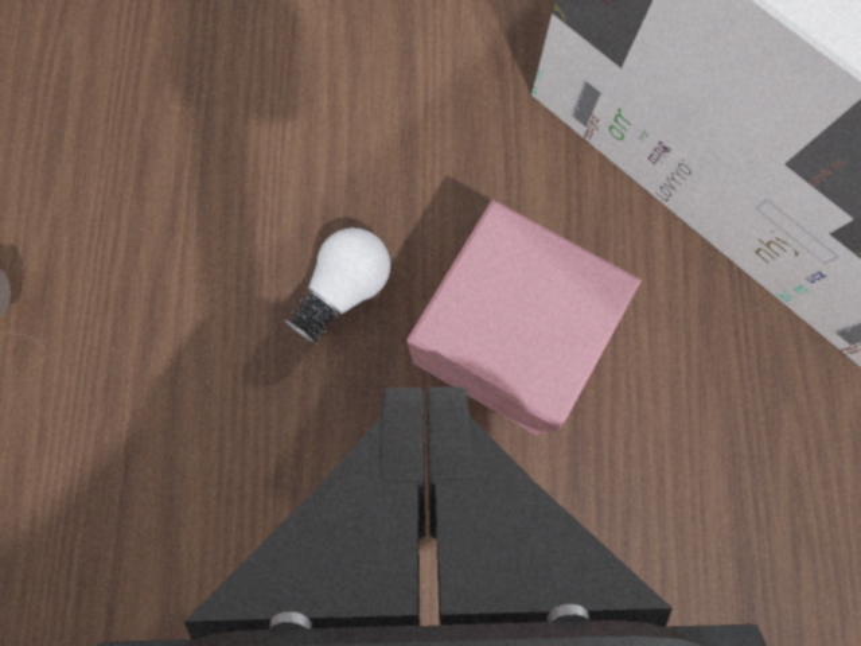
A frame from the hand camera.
Input: How far ahead of the fingertips, along the approach axis, is the bulb at x=341, y=280?
Output: 0.052 m.
Input: Robot self-check: advance 0.1 m in gripper direction; still short of the point at x=830, y=291?
Output: No.
Input: Let me know the depth of the block at x=521, y=319.
Output: 0.151 m.
Input: how far forward must the claw go to be level with the point at x=180, y=439
Output: 0.037 m.
Input: Determine whether the gripper is lined up with the bulb at x=341, y=280 to a tolerance of 0.0091 m.
Output: No.
Input: Compute the distance along the gripper's forward axis from the finger tips to the point at x=558, y=306.
Output: 0.026 m.
